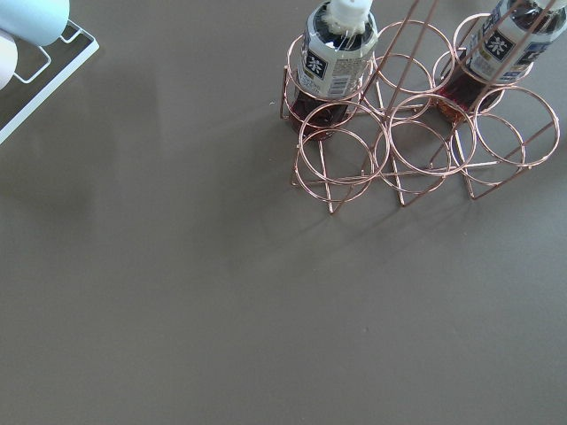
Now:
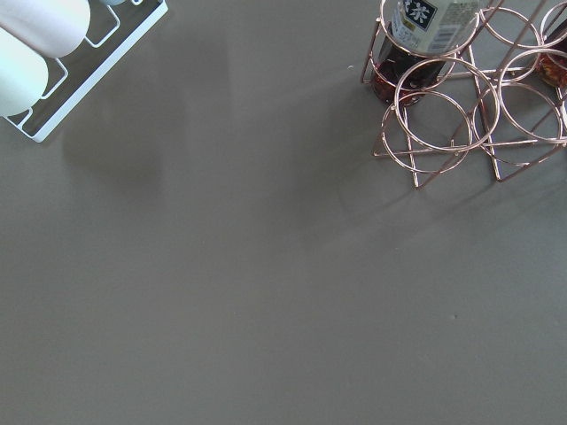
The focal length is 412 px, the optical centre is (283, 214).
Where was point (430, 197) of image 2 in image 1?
[343, 222]
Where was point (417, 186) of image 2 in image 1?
[332, 212]
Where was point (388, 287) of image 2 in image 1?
[307, 305]
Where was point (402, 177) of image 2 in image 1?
[318, 204]
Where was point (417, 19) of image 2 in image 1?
[314, 70]
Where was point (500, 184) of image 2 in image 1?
[405, 209]
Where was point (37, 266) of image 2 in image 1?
out of view
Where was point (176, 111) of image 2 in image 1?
[106, 144]
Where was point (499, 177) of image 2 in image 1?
[403, 203]
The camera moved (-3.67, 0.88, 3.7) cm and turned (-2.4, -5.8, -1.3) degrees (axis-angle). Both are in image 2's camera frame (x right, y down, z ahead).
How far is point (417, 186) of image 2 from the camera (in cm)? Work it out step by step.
In image 1: (332, 212)
Lens distortion: small
Without the rotation = (332, 212) rotated by (2.4, 5.8, 1.3) degrees = (375, 196)
Parallax in x = 375 - 417 = -42 px
Pixels from centre = 375 - 283 = 92 px
Depth = (focal length · move right - pixels from centre · move ahead) / parallax = (412 · (-3.67) - 92 · 3.7) / (-42) = (-1512.04 - 340.4) / (-42) = -1852.44 / (-42) = 44.1 cm
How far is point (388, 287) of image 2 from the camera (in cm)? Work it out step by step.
In image 1: (307, 305)
Lens distortion: small
Without the rotation = (307, 305) rotated by (2.4, 5.8, 1.3) degrees = (347, 289)
Parallax in x = 347 - 388 = -41 px
Pixels from centre = 347 - 283 = 64 px
Depth = (focal length · move right - pixels from centre · move ahead) / parallax = (412 · (-3.67) - 64 · 3.7) / (-41) = (-1512.04 - 236.8) / (-41) = -1748.84 / (-41) = 42.7 cm
